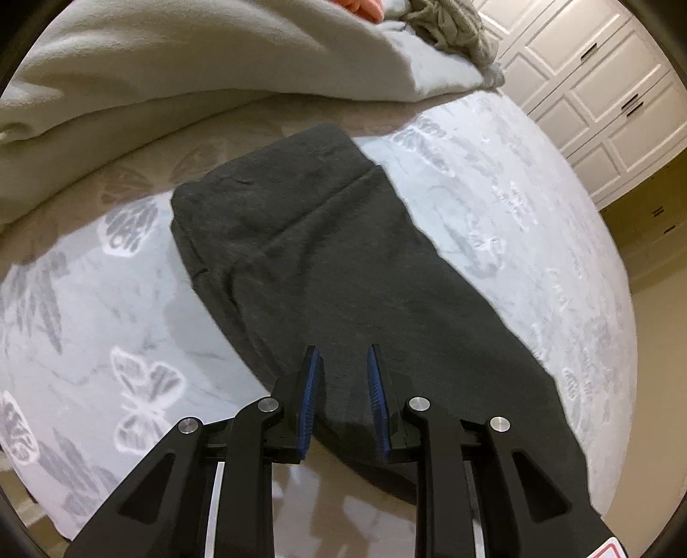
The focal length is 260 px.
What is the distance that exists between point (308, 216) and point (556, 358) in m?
0.357

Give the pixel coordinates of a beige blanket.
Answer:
(171, 64)

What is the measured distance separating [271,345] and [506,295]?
254 mm

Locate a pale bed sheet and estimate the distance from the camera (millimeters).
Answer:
(515,223), 329 millimeters

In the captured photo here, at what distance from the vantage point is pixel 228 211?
127mm

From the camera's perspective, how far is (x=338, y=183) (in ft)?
0.530

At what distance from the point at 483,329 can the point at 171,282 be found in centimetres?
22.9

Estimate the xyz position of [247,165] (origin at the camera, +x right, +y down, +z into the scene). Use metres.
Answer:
(-0.058, -0.073, 0.136)

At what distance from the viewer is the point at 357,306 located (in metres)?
0.153

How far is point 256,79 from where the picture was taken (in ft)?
0.541

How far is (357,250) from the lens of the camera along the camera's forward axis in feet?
0.528

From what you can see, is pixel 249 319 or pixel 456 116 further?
pixel 456 116

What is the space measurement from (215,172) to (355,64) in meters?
0.195

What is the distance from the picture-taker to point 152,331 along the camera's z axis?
0.128 metres

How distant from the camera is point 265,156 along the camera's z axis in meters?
0.143

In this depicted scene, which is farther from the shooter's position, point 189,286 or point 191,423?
point 189,286

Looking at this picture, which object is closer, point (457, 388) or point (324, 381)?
point (324, 381)

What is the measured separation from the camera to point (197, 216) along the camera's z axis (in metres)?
0.121

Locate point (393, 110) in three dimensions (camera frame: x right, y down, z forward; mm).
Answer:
(69, -255, 314)
